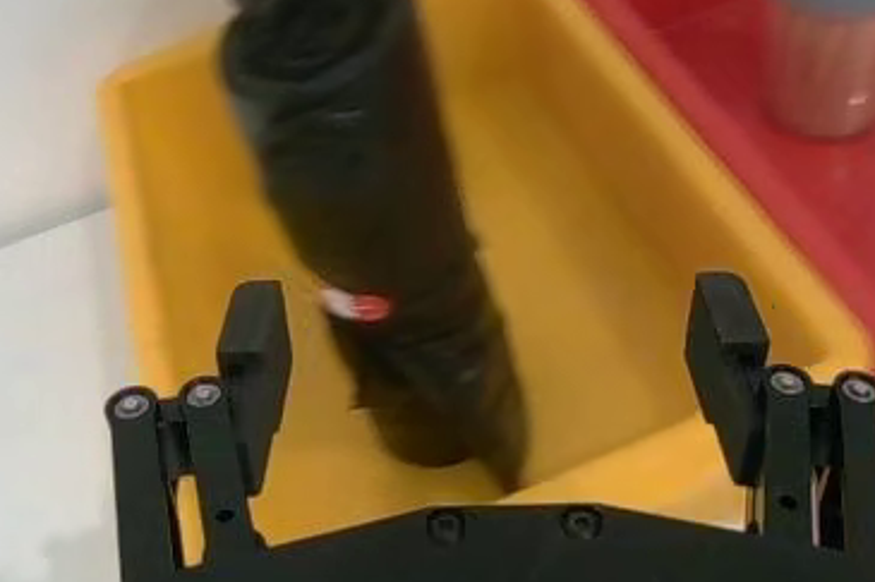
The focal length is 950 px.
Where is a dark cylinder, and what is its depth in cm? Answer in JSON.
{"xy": [324, 63], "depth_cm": 19.9}
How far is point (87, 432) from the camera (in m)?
0.34
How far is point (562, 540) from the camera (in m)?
0.12
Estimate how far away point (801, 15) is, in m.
0.34
